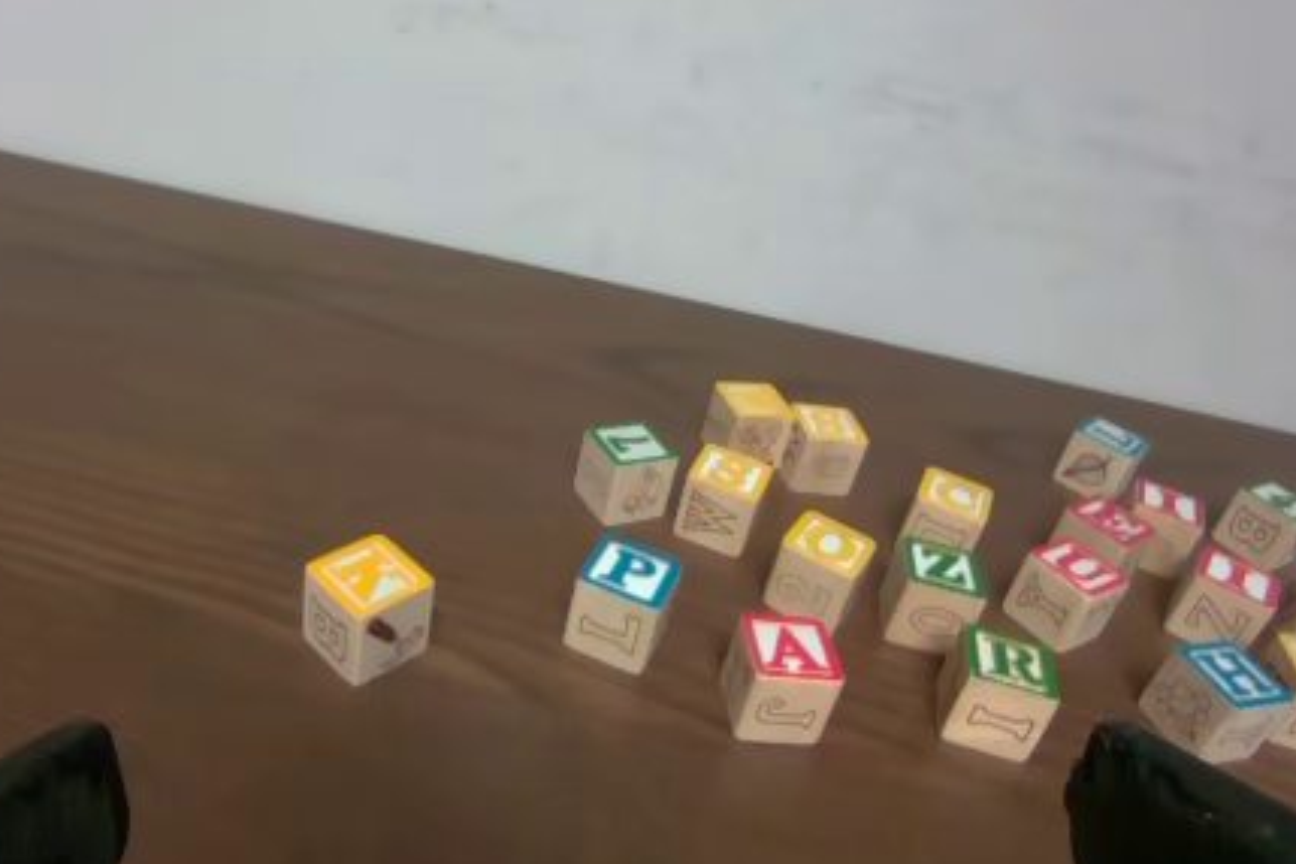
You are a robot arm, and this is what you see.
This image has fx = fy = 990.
From the image, the width of the blue-lettered cube at 626,581 is estimated at 3.2 cm.
